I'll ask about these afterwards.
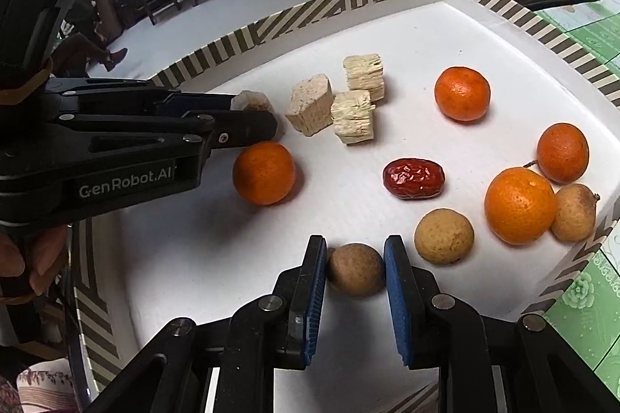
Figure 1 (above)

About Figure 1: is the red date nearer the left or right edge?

right

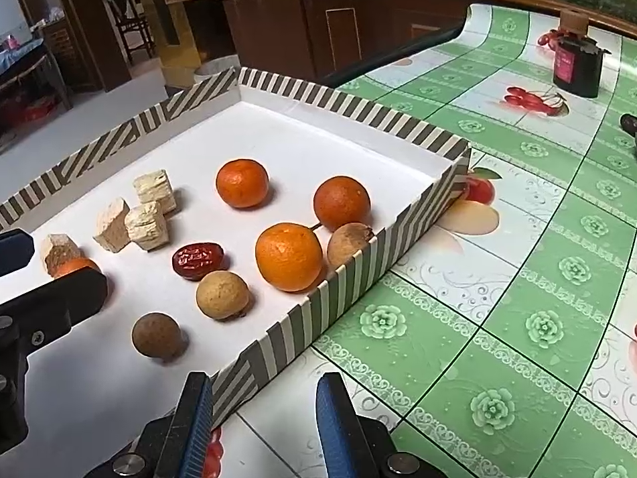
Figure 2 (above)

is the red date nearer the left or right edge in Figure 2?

left

